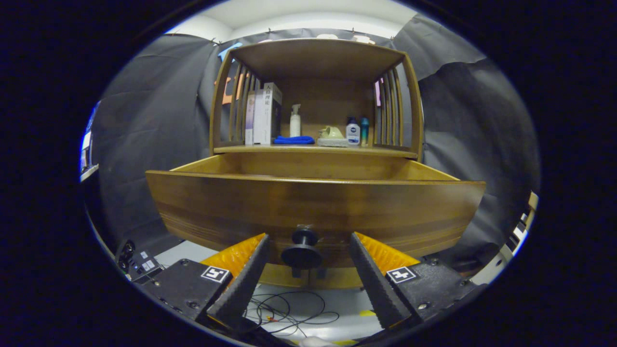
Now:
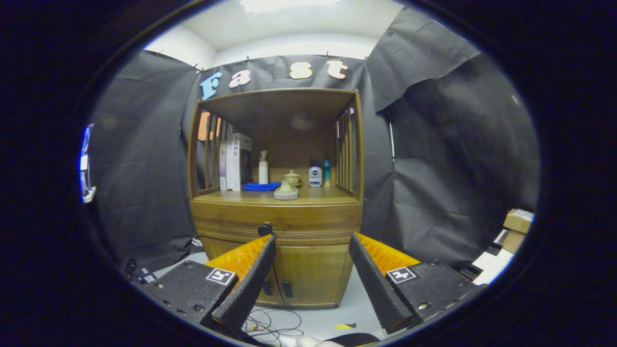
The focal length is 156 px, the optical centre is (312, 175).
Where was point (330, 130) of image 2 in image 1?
[369, 91]
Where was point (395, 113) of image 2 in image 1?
[425, 89]
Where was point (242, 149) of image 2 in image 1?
[274, 100]
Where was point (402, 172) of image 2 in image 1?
[433, 144]
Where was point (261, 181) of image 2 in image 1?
[293, 135]
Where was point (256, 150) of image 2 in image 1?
[286, 105]
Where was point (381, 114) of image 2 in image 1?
hidden
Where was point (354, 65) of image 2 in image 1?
[380, 41]
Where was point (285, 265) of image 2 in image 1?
hidden
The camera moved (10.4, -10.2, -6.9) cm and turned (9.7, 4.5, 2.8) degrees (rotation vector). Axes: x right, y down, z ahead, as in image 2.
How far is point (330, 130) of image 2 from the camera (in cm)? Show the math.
Match in image 1: (369, 91)
Lens distortion: too large to triangulate
Depth by eye: about 76.6 cm
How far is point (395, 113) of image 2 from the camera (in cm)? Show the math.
Match in image 1: (425, 89)
Lens distortion: too large to triangulate
Depth by eye: about 92.1 cm
